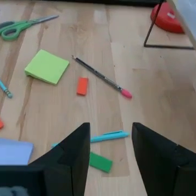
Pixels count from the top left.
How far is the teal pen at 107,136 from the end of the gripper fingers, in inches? about 8.6 in
